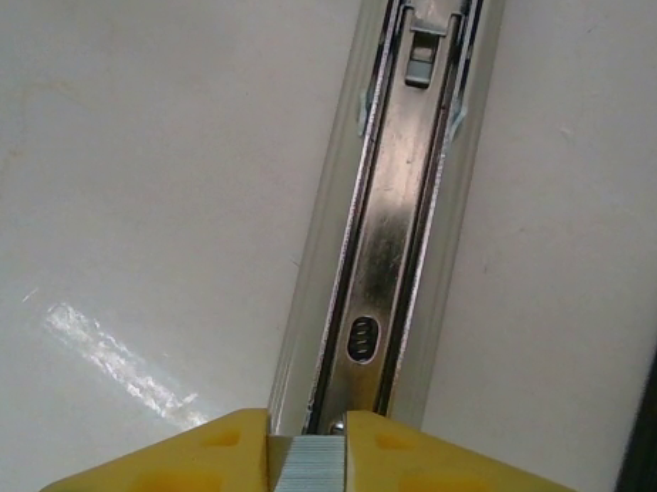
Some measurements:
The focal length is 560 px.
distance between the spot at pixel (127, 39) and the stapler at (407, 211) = 0.09 m
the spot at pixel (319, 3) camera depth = 0.14 m
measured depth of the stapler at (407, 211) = 0.11 m
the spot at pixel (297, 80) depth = 0.14 m
